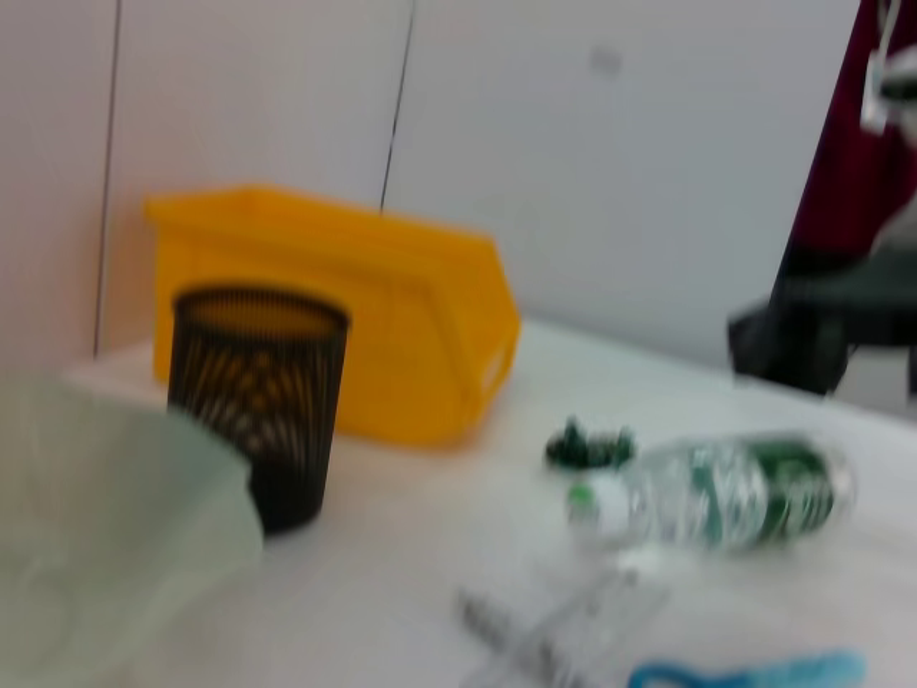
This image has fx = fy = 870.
Q: How far does the camera sit from the yellow bin at pixel (421,287) in centimetres? Leave out the unit.
A: 47.9
Q: What's the depth of the bottle at pixel (737,493) in this frame in centimetres? Leave out the unit.
A: 44.5
Q: Distance from the yellow bin at pixel (421,287) to the bottle at pixel (737,493) in centimetres? Leave out the unit.
A: 19.6
Q: Does a 9 centimetres opening suffice to grasp the bottle at pixel (737,493) across its width? (Y/N)
A: Y
